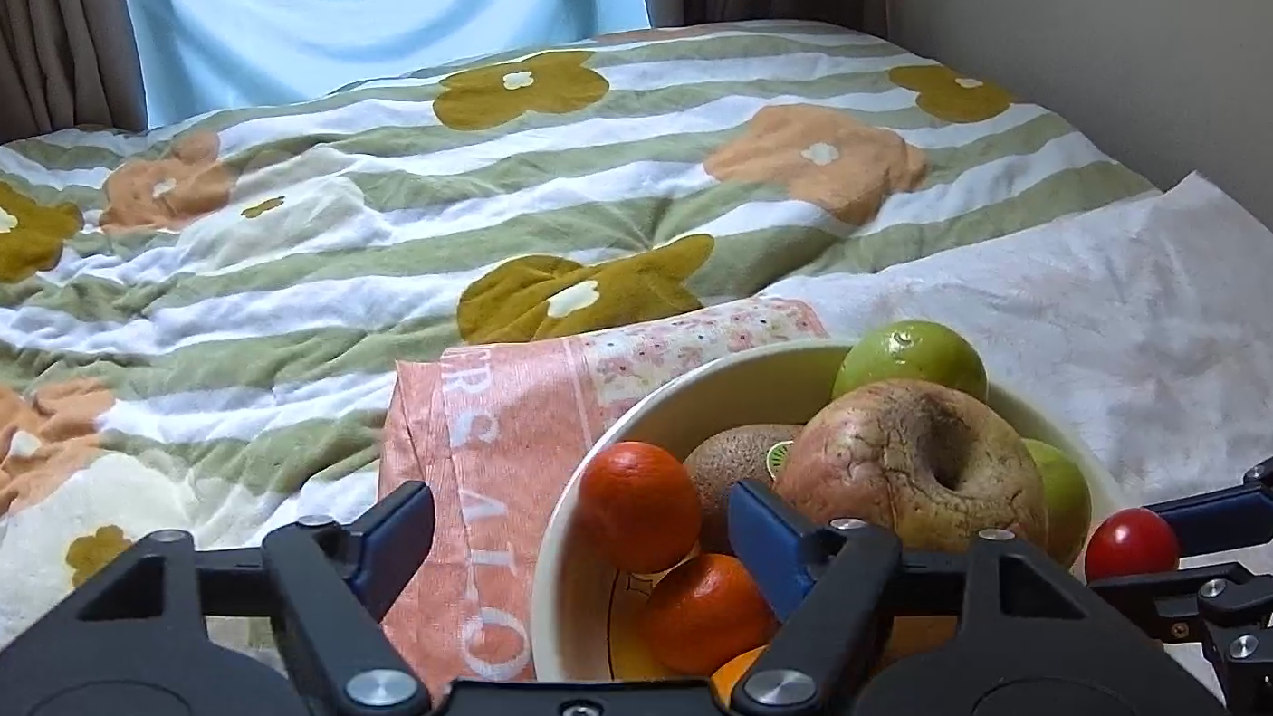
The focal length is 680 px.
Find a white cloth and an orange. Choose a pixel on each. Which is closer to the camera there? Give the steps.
White cloth: at (1155, 321), depth ≈ 27.0 cm
Orange: at (637, 510), depth ≈ 18.0 cm
Depths: 18.0 < 27.0
Closer: orange
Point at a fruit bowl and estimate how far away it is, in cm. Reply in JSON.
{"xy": [587, 604], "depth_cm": 18.5}
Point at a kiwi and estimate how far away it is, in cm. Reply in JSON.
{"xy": [732, 456], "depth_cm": 19.9}
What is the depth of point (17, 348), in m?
0.611
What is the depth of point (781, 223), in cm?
65.8
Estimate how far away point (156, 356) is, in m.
0.633
